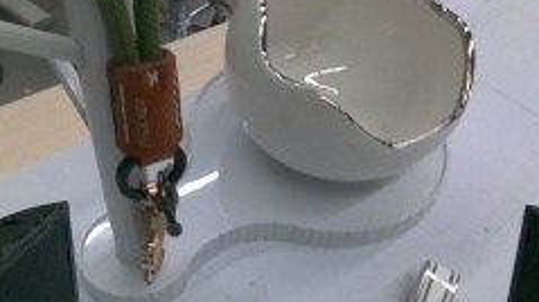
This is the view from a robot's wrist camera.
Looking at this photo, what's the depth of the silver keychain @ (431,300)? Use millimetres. 237 mm
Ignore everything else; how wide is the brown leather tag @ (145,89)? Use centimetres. 2.0 cm
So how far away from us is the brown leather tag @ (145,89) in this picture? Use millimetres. 148 mm
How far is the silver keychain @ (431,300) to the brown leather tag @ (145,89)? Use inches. 6.7 in
